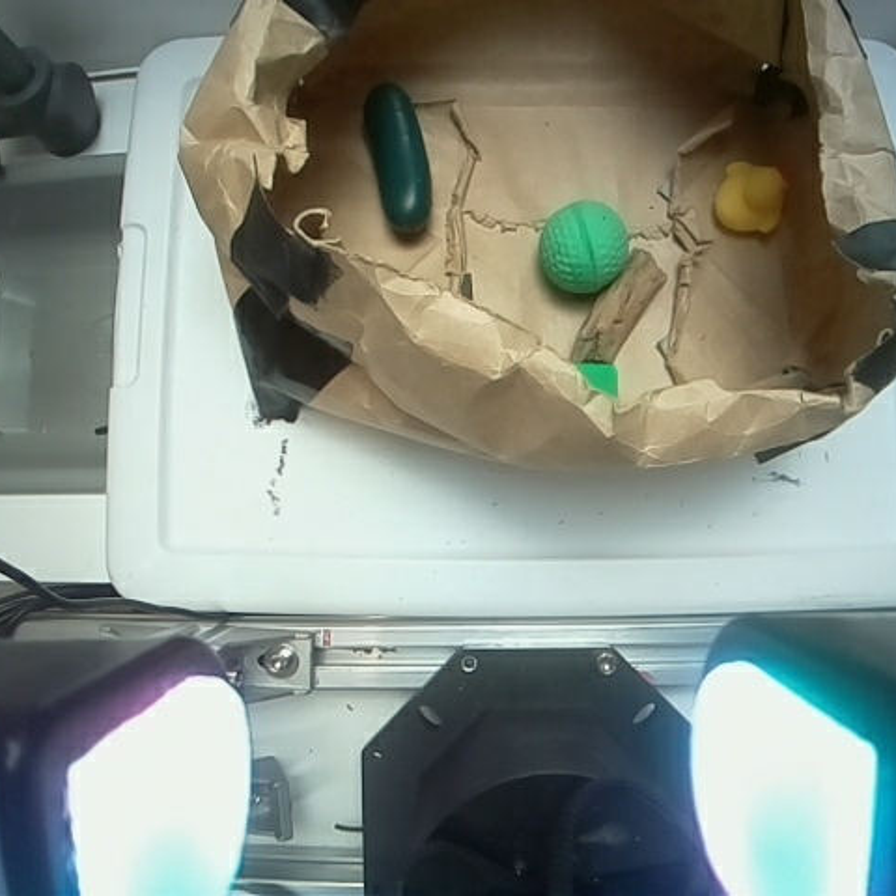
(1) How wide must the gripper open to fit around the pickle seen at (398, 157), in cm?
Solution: 2.5 cm.
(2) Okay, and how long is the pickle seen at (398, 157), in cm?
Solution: 7.5 cm.
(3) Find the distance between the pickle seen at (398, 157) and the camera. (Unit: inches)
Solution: 11.0 in.
